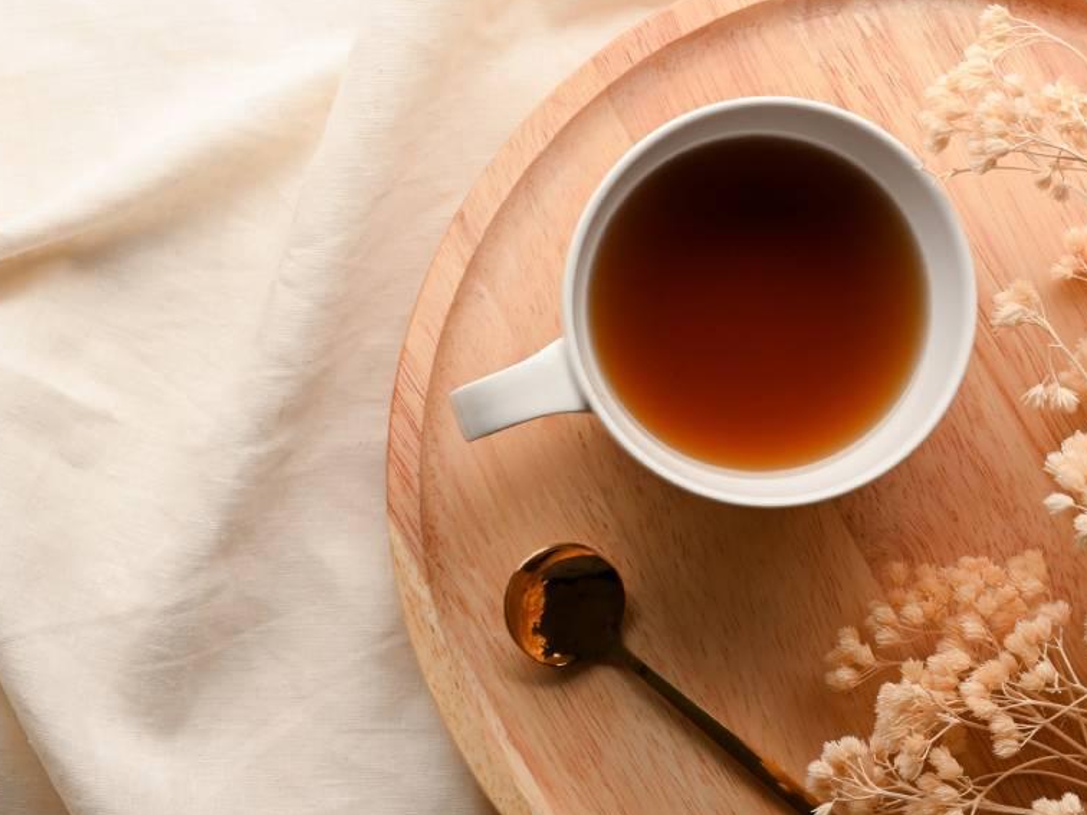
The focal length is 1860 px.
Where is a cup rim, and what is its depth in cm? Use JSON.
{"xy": [941, 358], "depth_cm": 39.8}
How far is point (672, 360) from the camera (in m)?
0.418
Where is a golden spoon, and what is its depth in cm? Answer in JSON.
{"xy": [591, 630], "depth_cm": 41.4}
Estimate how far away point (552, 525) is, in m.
0.423
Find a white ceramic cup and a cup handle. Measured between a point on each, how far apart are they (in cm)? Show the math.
White ceramic cup: pixel (736, 486), depth: about 39.8 cm
Cup handle: pixel (519, 393), depth: about 38.6 cm
Gap across the image: about 5.2 cm
Depth gap = 39.8 - 38.6 = 1.2 cm
Distance = sqrt(gap across the image^2 + depth gap^2) = sqrt(5.2^2 + 1.2^2) = 5.3 cm
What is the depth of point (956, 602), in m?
0.404
